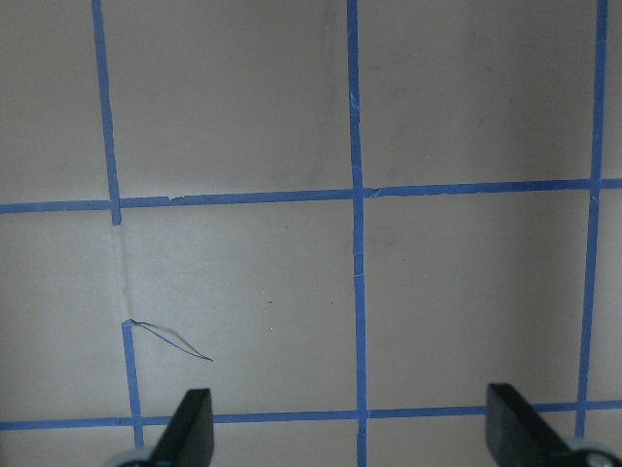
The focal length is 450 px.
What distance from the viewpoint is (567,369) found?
0.48m

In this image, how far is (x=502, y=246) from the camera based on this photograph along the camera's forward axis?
46.3 cm

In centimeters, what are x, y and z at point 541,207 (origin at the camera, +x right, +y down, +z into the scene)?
(23.1, -2.6, 45.7)

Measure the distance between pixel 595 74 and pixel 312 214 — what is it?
307 millimetres

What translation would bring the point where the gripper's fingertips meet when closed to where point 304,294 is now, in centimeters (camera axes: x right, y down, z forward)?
(-2.0, 0.6, 31.2)

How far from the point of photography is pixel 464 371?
48.5cm

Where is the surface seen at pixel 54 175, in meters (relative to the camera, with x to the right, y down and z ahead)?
(-0.260, -0.058, 0.454)

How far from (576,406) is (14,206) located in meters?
0.63

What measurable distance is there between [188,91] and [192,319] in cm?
23.2

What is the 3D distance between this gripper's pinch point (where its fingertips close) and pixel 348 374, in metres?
0.34

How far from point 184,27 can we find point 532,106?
34.5cm

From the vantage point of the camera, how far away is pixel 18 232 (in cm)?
46.3

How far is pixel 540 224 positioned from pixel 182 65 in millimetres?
390

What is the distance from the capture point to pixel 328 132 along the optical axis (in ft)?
1.46

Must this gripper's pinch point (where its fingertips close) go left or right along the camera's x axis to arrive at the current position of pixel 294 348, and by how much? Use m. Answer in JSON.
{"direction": "left", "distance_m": 0.031}

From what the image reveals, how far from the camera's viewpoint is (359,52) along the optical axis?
434 millimetres

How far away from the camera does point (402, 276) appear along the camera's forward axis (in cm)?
46.9

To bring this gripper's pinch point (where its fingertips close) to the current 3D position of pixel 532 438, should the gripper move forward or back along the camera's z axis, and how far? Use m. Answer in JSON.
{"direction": "back", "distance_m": 0.046}

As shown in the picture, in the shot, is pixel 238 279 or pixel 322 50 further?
pixel 238 279

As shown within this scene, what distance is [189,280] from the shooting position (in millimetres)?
470

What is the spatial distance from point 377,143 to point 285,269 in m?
0.16

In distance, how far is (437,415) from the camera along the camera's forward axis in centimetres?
49.4

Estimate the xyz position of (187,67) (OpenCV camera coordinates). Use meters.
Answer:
(-0.122, -0.160, 0.437)

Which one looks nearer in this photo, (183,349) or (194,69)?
(194,69)
